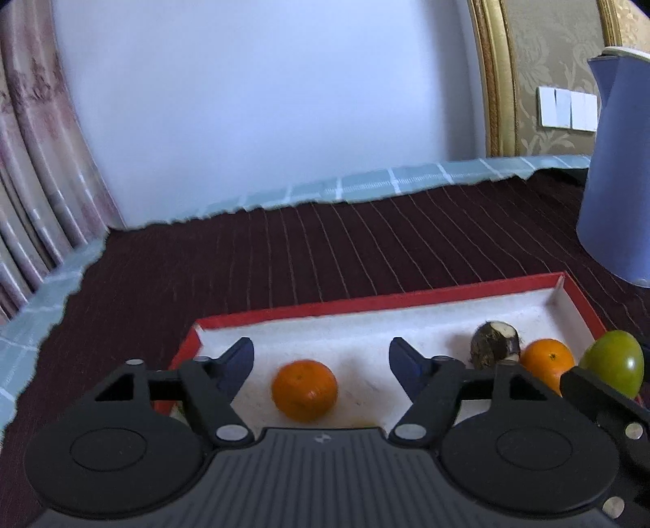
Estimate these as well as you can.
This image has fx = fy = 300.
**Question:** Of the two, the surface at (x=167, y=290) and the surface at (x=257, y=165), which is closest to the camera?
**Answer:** surface at (x=167, y=290)

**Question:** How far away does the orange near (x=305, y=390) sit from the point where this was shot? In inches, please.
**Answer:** 7.0

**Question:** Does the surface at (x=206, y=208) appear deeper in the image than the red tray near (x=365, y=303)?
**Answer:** yes

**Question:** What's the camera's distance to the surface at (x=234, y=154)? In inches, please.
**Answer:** 30.6

